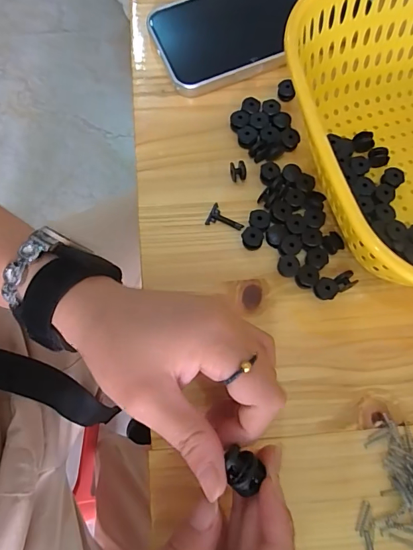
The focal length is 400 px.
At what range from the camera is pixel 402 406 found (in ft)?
0.785

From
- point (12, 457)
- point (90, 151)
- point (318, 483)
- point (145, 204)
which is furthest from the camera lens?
point (90, 151)

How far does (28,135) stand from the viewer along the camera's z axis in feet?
4.115

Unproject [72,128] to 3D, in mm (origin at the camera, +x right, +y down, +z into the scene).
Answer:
(-415, -456, 1242)

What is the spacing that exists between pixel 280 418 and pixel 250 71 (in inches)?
9.90

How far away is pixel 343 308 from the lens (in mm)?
257

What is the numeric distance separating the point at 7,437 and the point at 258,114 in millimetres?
318

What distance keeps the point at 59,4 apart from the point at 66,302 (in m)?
1.572

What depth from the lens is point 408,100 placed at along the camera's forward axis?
0.302 m

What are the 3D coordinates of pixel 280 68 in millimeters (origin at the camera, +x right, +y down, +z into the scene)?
(58, -162, 313)

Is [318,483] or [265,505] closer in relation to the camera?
[265,505]

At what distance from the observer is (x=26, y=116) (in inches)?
49.72

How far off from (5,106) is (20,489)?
1287 mm

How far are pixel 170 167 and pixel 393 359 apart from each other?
0.196m

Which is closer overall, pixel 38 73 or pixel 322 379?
pixel 322 379

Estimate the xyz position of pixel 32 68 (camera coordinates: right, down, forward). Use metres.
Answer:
(-0.565, -0.670, 1.298)

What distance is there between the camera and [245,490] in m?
0.176

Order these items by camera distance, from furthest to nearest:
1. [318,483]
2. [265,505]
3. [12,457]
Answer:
[12,457], [318,483], [265,505]

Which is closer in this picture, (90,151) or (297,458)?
(297,458)

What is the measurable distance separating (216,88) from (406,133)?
0.477 ft

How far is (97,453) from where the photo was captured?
2.536 feet

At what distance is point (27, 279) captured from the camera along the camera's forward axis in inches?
8.67

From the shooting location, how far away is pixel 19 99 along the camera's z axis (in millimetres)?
1272
